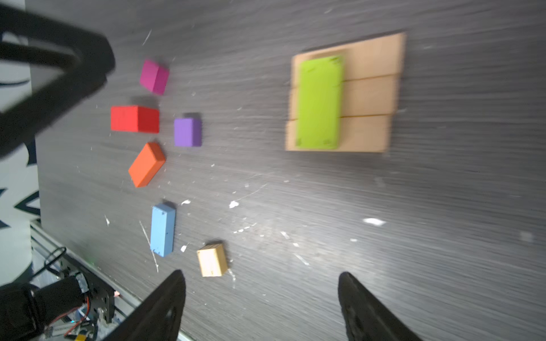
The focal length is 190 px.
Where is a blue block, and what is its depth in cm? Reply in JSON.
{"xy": [162, 236], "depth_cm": 25.3}
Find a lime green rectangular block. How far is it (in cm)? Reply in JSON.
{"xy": [321, 72], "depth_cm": 13.6}
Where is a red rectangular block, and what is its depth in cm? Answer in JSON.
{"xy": [135, 118], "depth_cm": 23.4}
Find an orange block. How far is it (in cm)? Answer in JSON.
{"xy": [148, 162], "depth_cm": 25.3}
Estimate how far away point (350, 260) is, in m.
0.164
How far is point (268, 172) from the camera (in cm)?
19.2
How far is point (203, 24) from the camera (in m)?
0.213
